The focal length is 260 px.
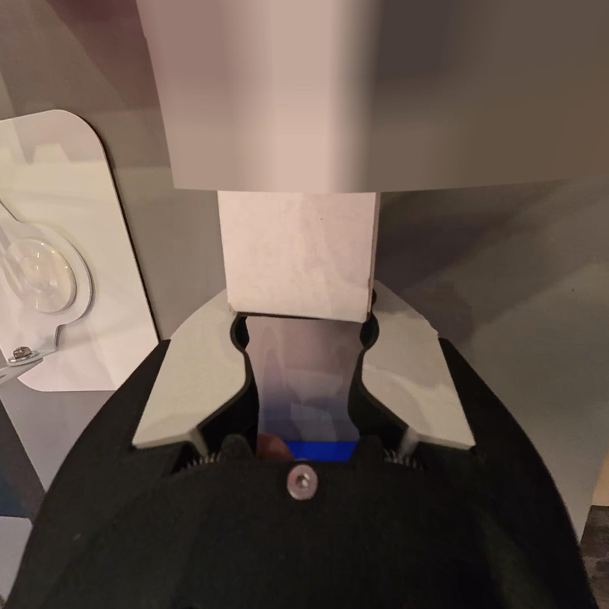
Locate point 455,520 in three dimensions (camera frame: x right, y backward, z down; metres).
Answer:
(0.026, -0.044, 0.037)

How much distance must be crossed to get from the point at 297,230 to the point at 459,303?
6.24 inches

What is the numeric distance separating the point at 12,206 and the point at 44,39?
12.0 cm

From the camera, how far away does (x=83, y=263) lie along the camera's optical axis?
0.208 meters

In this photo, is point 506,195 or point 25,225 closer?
point 506,195

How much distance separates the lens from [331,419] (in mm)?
230

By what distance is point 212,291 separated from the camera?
20.9 centimetres

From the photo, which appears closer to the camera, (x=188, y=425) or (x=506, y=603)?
(x=506, y=603)

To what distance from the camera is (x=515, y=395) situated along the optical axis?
0.202 m

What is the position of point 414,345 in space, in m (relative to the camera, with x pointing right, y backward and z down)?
(0.037, -0.086, 0.014)

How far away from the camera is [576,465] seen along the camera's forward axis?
21.3 centimetres

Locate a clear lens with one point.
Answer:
(66, 263)

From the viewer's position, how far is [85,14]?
0.537 feet

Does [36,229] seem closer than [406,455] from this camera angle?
No

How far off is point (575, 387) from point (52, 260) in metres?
0.421

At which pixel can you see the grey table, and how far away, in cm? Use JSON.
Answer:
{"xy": [494, 329], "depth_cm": 19.0}

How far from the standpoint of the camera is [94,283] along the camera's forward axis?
8.50 inches

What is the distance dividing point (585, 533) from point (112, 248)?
1.839m

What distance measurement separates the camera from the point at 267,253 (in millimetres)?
86

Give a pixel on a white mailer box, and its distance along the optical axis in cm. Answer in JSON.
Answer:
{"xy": [296, 257], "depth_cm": 8.5}
